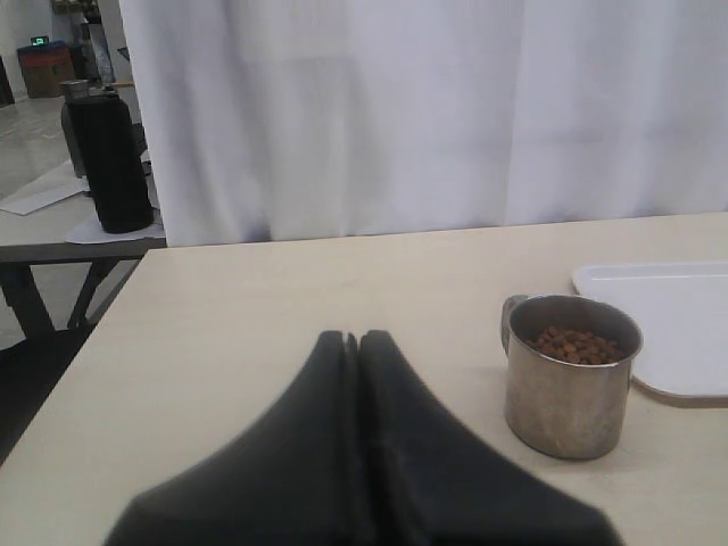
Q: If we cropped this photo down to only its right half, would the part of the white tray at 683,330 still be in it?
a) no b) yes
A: b
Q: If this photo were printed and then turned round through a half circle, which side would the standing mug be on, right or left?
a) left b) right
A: a
